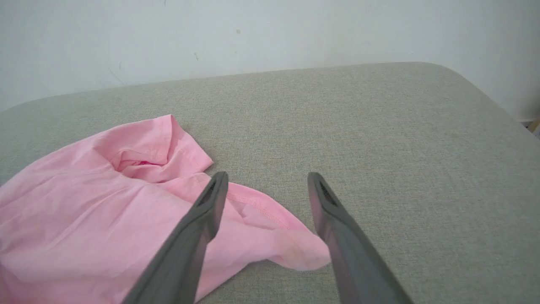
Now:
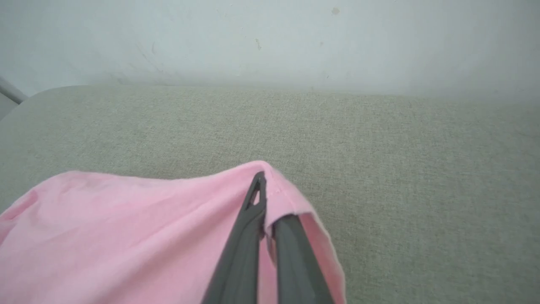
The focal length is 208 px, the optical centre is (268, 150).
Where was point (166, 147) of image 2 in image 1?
[136, 99]
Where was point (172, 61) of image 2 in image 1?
[136, 74]
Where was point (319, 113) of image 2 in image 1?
[231, 75]
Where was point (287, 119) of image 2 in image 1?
[212, 80]
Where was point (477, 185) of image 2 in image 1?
[303, 85]
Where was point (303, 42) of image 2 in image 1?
[225, 50]
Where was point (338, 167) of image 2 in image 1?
[237, 90]
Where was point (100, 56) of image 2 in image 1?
[75, 76]
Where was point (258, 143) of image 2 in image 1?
[194, 89]
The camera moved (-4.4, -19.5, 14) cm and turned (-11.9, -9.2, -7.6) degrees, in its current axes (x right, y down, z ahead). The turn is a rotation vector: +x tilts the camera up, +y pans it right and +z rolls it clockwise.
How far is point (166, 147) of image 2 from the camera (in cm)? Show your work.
Same point in image 1: (136, 99)
Lens distortion: small
Without the rotation = (136, 99) rotated by (11.9, 9.2, 7.6) degrees = (181, 41)
Parallax in y = 41 - 147 = -106 px
Pixels from centre = 41 - 150 = -109 px
Depth = (focal length * move down - pixels from centre * move ahead) / parallax = (208 * (-19.5) - (-109) * 14) / (-106) = (-4056 - (-1526)) / (-106) = -2530 / (-106) = 23.9 cm
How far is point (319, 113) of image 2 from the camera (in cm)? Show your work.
Same point in image 1: (231, 75)
Lens distortion: small
Without the rotation = (231, 75) rotated by (11.9, 9.2, 7.6) degrees = (277, 20)
Parallax in y = 20 - 113 = -93 px
Pixels from centre = 20 - 150 = -130 px
Depth = (focal length * move down - pixels from centre * move ahead) / parallax = (208 * (-19.5) - (-130) * 14) / (-93) = (-4056 - (-1820)) / (-93) = -2236 / (-93) = 24.0 cm
